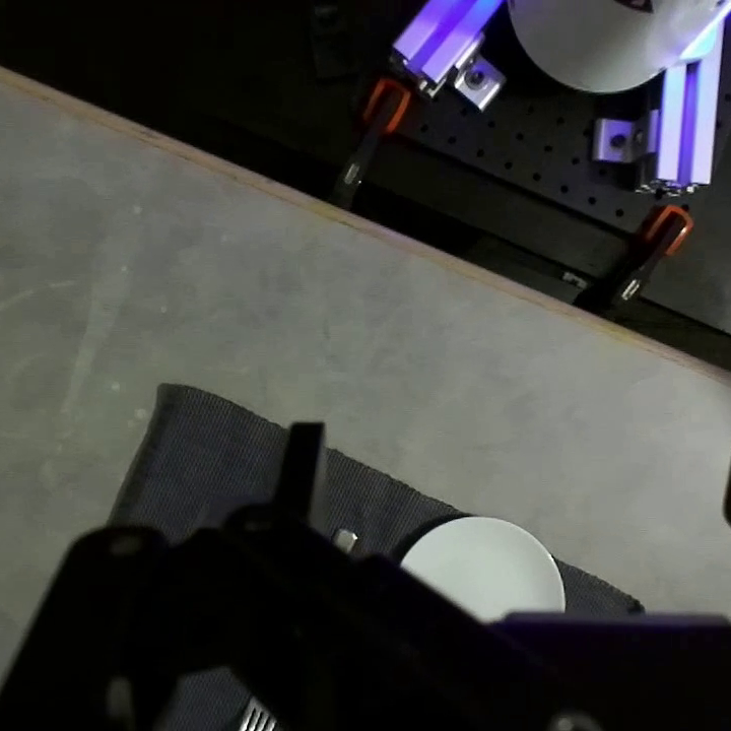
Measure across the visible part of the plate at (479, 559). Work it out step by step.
True size ≈ 11.8 cm
Opposite edges: (433, 528), (554, 611)
Apparent size = √((554 − 433)² + (611 − 528)²) = 147 px
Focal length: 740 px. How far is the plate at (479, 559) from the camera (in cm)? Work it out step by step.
Distance from the camera = focal length × true size ÷ apparent size = 740 × 11.8 ÷ 147 = 59.4 cm
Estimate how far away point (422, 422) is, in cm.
60.1
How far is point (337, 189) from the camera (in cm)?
59.0
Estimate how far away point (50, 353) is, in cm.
59.1
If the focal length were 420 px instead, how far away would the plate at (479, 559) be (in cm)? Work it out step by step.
Distance from the camera = focal length × true size ÷ apparent size = 420 × 11.8 ÷ 147 = 33.7 cm
